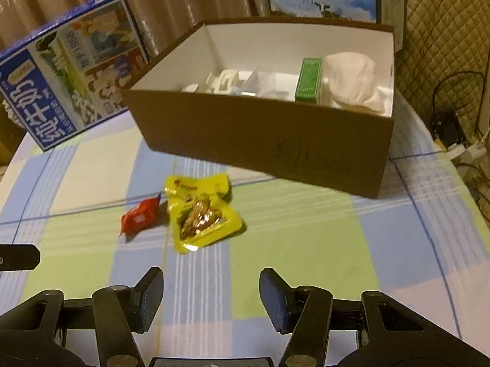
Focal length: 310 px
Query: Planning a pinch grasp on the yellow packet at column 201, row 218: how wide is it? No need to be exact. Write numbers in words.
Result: seven centimetres
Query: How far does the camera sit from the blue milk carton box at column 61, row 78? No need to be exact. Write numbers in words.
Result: forty-seven centimetres
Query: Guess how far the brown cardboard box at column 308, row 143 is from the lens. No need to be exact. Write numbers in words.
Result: thirty-one centimetres
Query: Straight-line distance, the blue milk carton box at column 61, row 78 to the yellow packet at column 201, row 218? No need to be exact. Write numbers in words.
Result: thirty-eight centimetres
